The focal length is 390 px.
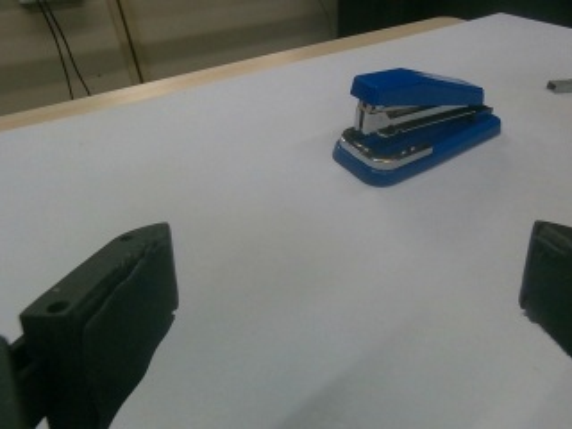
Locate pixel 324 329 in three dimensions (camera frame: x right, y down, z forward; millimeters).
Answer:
(17, 51, 172)

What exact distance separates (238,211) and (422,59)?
31.4 cm

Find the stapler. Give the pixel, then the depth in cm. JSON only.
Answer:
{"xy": [415, 124], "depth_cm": 26.0}

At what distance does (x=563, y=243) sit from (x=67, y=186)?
0.281 meters

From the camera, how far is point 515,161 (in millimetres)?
266

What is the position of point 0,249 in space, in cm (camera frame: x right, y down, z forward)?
(-15.9, 1.9, 22.4)

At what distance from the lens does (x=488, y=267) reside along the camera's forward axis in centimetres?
19.4

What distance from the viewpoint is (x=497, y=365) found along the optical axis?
15.4 centimetres

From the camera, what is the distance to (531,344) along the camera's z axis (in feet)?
0.525

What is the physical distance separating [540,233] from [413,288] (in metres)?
0.112

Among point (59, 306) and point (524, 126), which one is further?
point (524, 126)

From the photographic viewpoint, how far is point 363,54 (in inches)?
17.61

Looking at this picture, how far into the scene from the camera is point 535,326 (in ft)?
0.545

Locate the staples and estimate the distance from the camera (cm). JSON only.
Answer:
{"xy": [563, 84], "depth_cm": 34.6}

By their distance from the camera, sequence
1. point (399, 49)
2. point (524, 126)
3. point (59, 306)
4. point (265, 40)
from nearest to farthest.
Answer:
point (59, 306) → point (524, 126) → point (399, 49) → point (265, 40)

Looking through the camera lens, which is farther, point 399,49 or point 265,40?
point 265,40

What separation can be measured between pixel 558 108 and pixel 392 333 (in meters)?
0.289

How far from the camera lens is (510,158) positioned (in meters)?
0.268

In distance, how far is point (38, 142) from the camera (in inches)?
12.49
